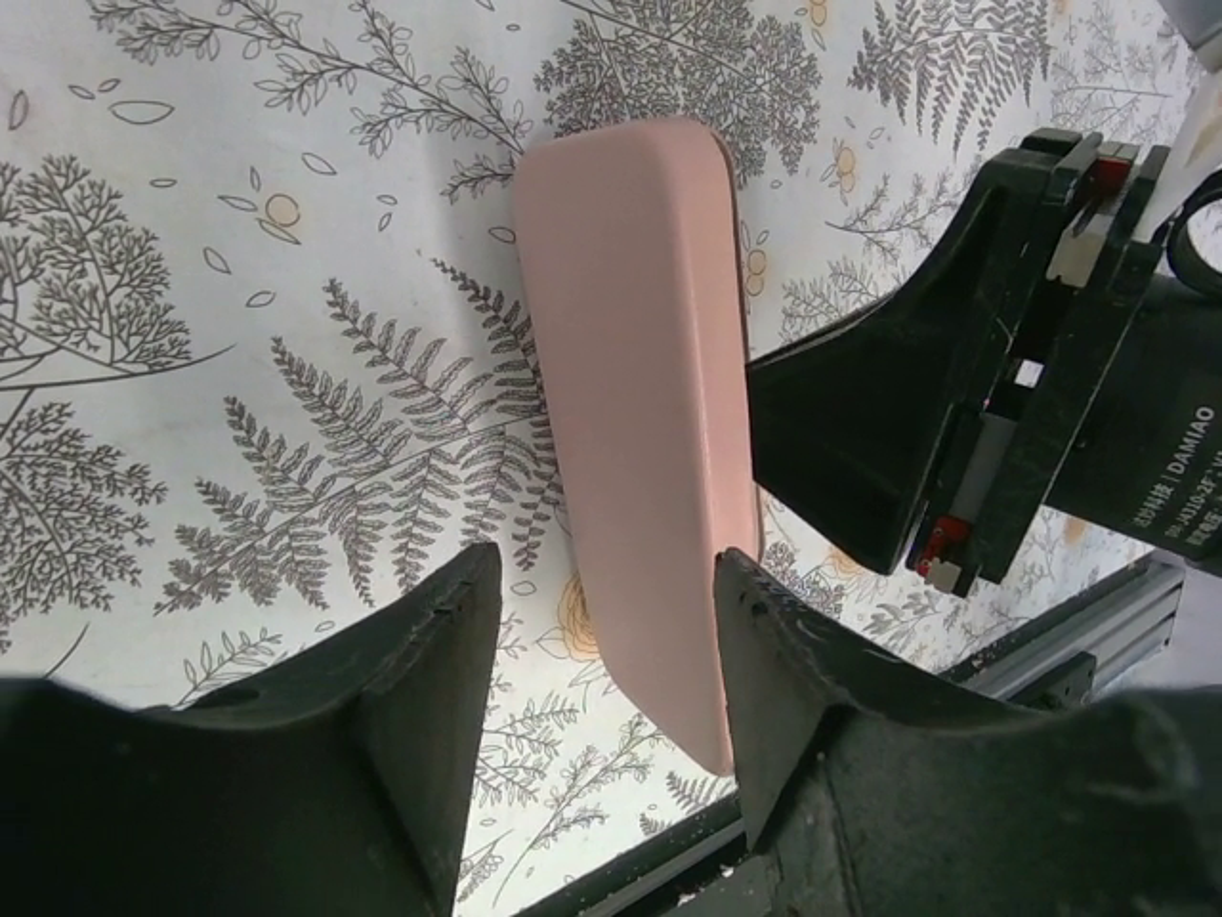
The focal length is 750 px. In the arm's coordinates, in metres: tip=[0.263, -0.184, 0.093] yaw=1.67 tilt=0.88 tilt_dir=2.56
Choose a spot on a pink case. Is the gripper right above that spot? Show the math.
Pink case: pixel (621, 209)
Where the gripper would land: (432, 479)
Error right in the image ≈ 0.012 m
Error up in the image ≈ 0.069 m
Image right, in the arm's axes = (cos(yaw), sin(yaw)) = (cos(1.67), sin(1.67)) = (-0.099, 0.995)
Image up, in the arm's axes = (-sin(yaw), cos(yaw)) = (-0.995, -0.099)
Move = error right * image right + error up * image up = 0.012 * (-0.099, 0.995) + 0.069 * (-0.995, -0.099) = (-0.070, 0.005) m
Goal = tip + move = (0.263, -0.184) + (-0.070, 0.005) = (0.193, -0.179) m
Distance to move = sqrt((-0.070)^2 + 0.005^2) = 0.070 m
Lined up (within 0.02 m)? 0.070 >= 0.02, so no
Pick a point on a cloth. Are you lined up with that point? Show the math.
Cloth: pixel (273, 396)
Where the gripper would land: (432, 479)
Error right in the image ≈ -0.042 m
Error up in the image ≈ 0.027 m
Image right, in the arm's axes = (cos(yaw), sin(yaw)) = (cos(1.67), sin(1.67)) = (-0.099, 0.995)
Image up, in the arm's axes = (-sin(yaw), cos(yaw)) = (-0.995, -0.099)
Move = error right * image right + error up * image up = -0.042 * (-0.099, 0.995) + 0.027 * (-0.995, -0.099) = (-0.023, -0.044) m
Goal = tip + move = (0.263, -0.184) + (-0.023, -0.044) = (0.240, -0.228) m
Distance to move = sqrt((-0.023)^2 + (-0.044)^2) = 0.050 m
Lined up (within 0.02 m)? 0.050 >= 0.02, so no
